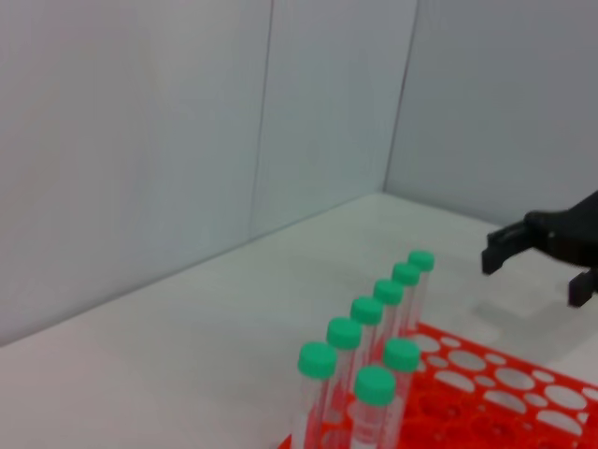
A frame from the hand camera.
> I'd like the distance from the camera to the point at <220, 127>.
around 63.3 centimeters
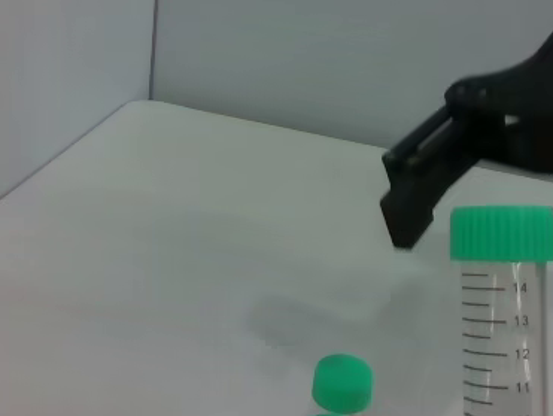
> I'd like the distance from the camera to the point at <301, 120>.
around 83.8 centimeters
